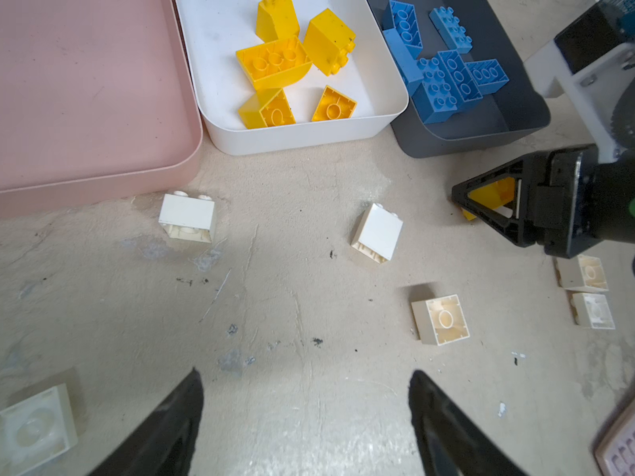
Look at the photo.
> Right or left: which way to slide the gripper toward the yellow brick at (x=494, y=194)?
right
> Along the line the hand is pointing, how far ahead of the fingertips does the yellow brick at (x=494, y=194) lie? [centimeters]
17.0 cm
